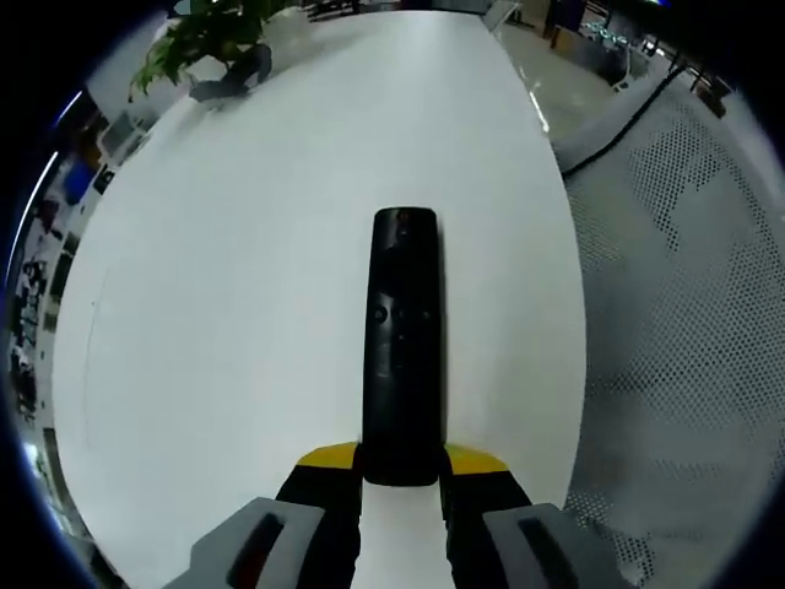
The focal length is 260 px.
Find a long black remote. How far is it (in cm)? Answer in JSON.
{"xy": [401, 374], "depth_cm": 11.5}
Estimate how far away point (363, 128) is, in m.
0.194
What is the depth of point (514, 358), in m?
0.133
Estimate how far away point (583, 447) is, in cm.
11.8
